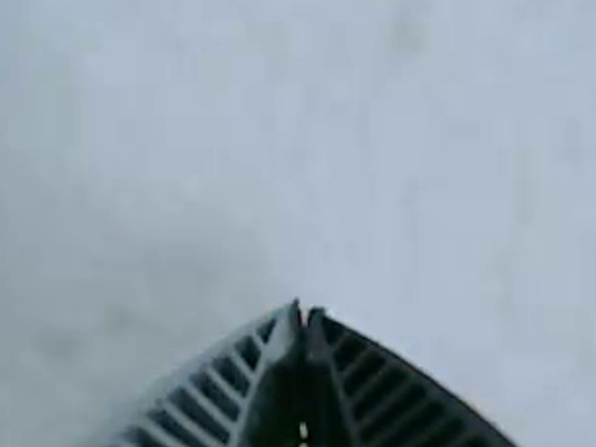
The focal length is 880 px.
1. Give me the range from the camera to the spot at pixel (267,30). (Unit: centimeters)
The spot at pixel (267,30) sits about 15.6 cm away.
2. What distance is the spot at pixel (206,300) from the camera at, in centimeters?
Maybe 14.8 cm.
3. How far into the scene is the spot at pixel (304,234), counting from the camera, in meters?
About 0.148 m from the camera.
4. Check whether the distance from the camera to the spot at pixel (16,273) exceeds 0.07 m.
Yep
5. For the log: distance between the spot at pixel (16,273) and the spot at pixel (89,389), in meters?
They're about 0.024 m apart.
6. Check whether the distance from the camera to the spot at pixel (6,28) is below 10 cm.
Nope
